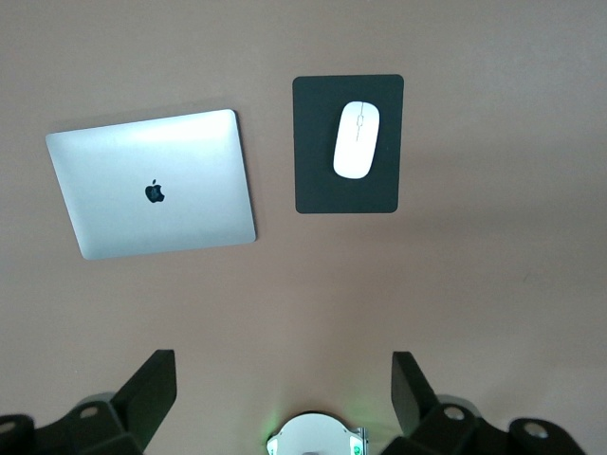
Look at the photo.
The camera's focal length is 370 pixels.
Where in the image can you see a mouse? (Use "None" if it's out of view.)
(356,138)
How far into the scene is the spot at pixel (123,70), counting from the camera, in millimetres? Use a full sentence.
The spot at pixel (123,70) has a depth from the camera of 547 millimeters.
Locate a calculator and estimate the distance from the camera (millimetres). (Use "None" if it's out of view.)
None
